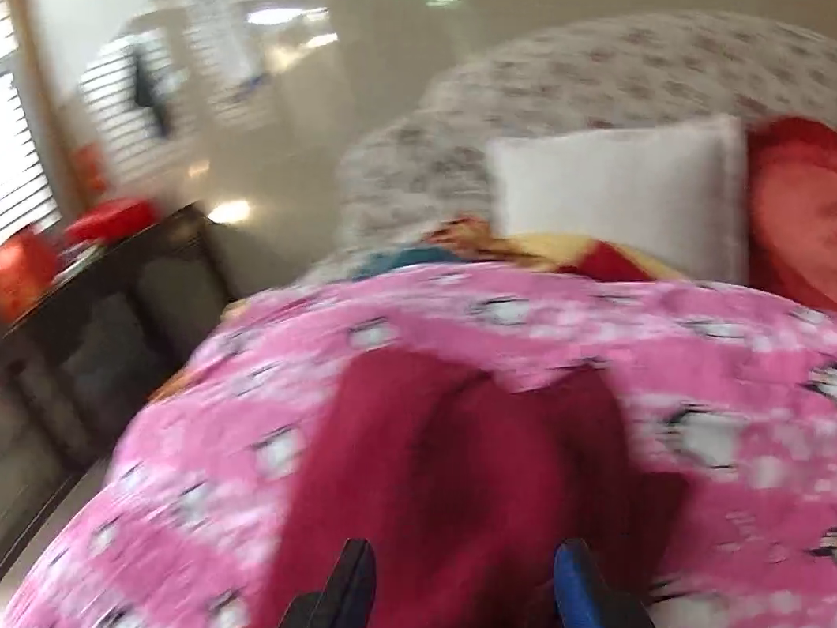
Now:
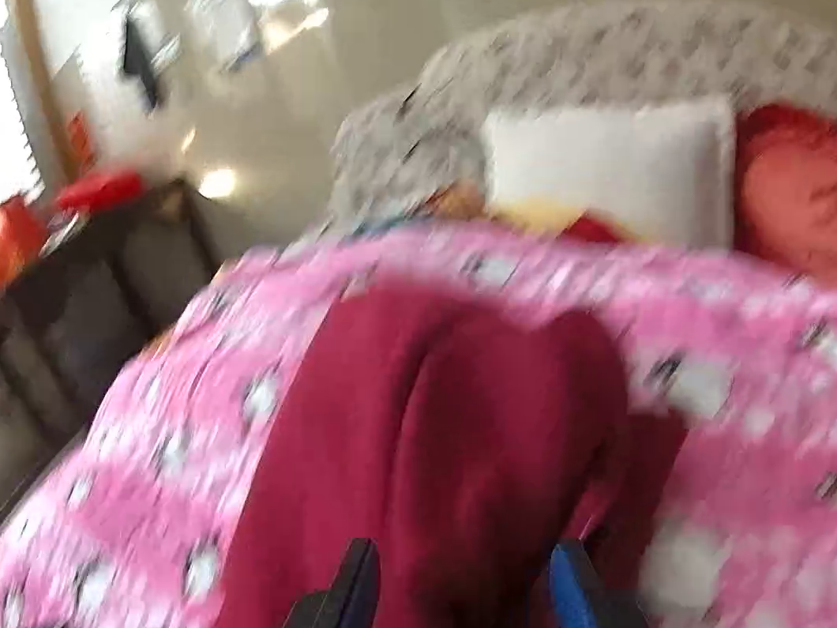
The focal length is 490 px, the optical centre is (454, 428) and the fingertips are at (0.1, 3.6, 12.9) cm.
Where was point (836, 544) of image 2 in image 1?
out of view
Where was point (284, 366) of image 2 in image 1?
[298, 419]
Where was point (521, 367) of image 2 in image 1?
[529, 422]
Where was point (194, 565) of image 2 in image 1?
[218, 617]
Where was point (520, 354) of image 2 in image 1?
[529, 408]
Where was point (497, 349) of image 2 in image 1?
[505, 408]
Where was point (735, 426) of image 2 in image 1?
[742, 477]
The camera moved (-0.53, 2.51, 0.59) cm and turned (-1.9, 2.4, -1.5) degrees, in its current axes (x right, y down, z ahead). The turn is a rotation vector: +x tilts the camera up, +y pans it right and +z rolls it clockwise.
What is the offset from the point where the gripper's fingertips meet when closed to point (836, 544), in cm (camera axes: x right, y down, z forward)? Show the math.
Same point in image 1: out of view, so can't triangulate
Estimated depth ≈ 16.2 cm
Right of the camera ≈ 16.8 cm
Down from the camera ≈ 5.1 cm
Offset = (right, down, depth) - fingertips = (16.8, 5.1, 16.2) - (0.1, 3.6, 12.9) = (16.7, 1.5, 3.3) cm
Between the fingers? no
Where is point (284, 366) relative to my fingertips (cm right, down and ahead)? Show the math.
Same point in image 1: (298, 419)
Lens distortion: too large to triangulate
Estimated depth ≈ 34.7 cm
Right of the camera ≈ -12.6 cm
Down from the camera ≈ -4.6 cm
Offset = (right, down, depth) - fingertips = (-12.6, -4.6, 34.7) - (0.1, 3.6, 12.9) = (-12.7, -8.2, 21.8) cm
Between the fingers? no
